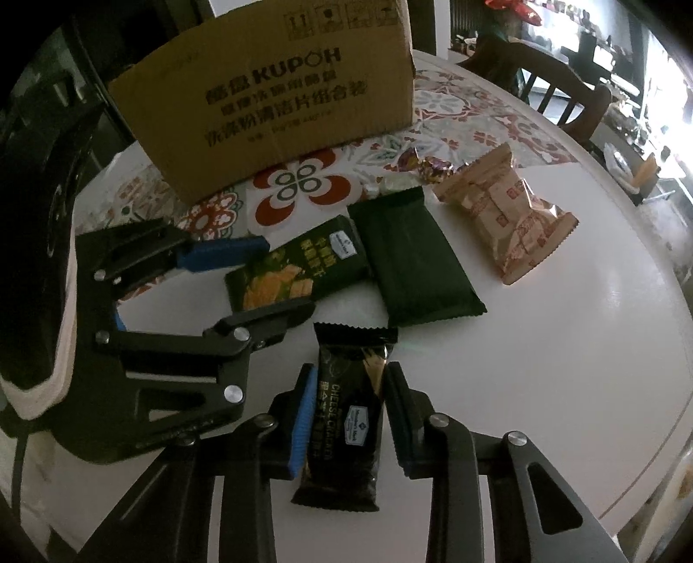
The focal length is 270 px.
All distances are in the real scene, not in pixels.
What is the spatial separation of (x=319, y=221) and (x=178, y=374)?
131 mm

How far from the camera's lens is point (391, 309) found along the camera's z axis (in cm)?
13.3

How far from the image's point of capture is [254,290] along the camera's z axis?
14.9 centimetres

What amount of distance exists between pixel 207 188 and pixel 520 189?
243mm

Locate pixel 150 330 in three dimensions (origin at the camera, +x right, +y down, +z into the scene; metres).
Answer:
(-0.153, 0.024, 0.162)

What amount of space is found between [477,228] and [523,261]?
0.035 meters

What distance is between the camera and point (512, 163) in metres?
0.132

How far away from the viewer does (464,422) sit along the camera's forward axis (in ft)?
0.363

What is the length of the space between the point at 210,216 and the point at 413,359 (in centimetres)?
19.8

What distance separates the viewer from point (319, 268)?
0.146m

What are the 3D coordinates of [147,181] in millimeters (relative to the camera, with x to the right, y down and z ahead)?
(-298, -171, 280)

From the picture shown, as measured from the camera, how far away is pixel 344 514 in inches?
3.89

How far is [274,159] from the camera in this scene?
0.204 m

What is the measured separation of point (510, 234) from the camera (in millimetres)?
127

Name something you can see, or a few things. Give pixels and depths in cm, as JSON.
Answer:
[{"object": "tan wrapped packet", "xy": [503, 212], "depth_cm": 12.8}, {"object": "plain dark green packet", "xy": [412, 264], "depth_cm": 14.0}, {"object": "black cheese cracker packet", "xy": [347, 425], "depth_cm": 10.5}, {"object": "bench", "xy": [563, 368], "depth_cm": 11.0}]

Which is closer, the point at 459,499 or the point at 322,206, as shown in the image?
the point at 459,499

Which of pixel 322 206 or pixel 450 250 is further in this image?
pixel 322 206

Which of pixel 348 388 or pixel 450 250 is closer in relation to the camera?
pixel 348 388
